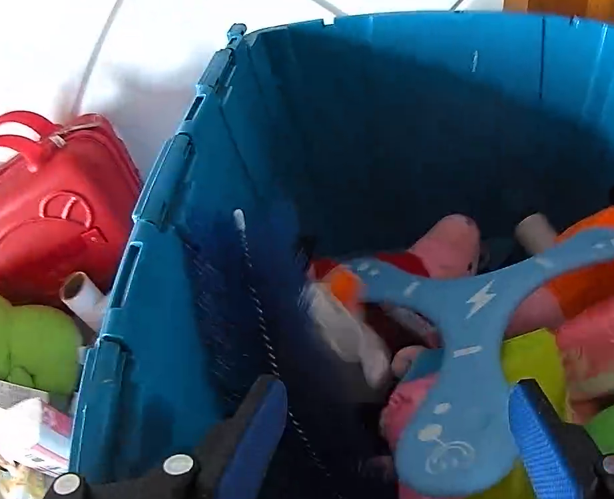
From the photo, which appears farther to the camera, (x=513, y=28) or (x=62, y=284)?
(x=62, y=284)

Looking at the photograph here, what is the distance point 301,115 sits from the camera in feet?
1.262

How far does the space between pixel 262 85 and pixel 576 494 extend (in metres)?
0.349

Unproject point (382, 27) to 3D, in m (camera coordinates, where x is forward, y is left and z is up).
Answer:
(0.320, -0.057, 0.197)

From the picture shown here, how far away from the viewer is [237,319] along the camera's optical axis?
0.193m

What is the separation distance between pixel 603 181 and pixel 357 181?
0.278 meters

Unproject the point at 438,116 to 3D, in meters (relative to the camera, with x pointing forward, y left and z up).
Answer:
(0.376, -0.125, 0.134)

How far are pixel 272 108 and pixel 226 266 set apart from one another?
0.208 meters

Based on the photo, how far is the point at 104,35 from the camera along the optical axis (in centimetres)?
45.3

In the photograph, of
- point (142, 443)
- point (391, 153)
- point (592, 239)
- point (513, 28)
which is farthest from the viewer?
point (391, 153)

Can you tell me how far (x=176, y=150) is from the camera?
0.652 ft

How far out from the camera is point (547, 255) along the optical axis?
24.2 centimetres

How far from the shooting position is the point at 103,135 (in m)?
0.454

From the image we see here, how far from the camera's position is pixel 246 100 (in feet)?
0.955

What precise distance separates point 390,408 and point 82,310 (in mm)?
424

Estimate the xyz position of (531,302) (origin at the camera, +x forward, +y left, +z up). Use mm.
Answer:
(305, -188, -43)

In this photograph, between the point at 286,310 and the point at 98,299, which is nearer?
the point at 286,310

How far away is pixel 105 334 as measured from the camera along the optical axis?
130mm

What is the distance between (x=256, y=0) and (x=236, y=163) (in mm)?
355

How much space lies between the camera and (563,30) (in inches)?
11.48

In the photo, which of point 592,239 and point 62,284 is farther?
point 62,284

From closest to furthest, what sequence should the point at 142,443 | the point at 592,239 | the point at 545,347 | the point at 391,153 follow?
the point at 142,443, the point at 545,347, the point at 592,239, the point at 391,153

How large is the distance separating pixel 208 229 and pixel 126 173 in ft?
1.183
